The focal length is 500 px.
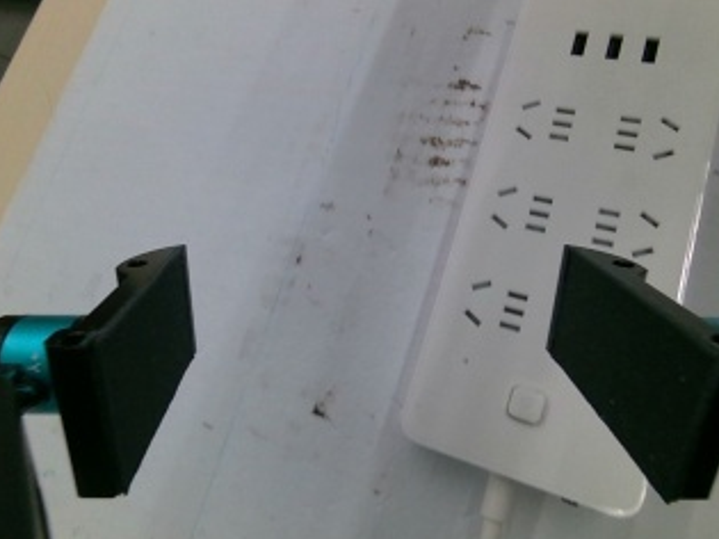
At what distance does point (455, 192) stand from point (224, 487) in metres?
0.179

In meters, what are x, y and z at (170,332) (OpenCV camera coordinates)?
(-0.037, 0.012, 0.093)

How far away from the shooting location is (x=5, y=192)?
1.090 feet

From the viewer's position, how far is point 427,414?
0.192 meters

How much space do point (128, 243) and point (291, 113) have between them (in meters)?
0.121

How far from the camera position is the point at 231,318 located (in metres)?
0.252

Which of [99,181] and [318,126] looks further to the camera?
[99,181]

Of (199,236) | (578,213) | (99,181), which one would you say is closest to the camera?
(578,213)

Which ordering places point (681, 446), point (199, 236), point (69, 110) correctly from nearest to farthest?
point (681, 446) < point (199, 236) < point (69, 110)

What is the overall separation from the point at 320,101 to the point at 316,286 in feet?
0.356

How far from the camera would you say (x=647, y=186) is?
20.2 centimetres

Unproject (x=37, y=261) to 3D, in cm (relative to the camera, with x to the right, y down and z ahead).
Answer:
(-19.8, -0.5, 28.9)

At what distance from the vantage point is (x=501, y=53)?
0.264m

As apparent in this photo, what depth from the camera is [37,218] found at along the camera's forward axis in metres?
0.299

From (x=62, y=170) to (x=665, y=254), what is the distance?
1.092 ft

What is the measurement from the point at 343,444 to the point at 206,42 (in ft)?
0.846

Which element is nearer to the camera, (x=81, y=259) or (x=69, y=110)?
(x=81, y=259)

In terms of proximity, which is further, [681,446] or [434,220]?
[434,220]

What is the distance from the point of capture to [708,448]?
0.074 meters

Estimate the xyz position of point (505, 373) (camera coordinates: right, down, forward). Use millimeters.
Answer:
(55, 39, 191)

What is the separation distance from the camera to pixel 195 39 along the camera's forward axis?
0.312 metres

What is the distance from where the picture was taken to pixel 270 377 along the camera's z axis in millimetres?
239

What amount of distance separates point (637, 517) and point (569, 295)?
0.137 meters
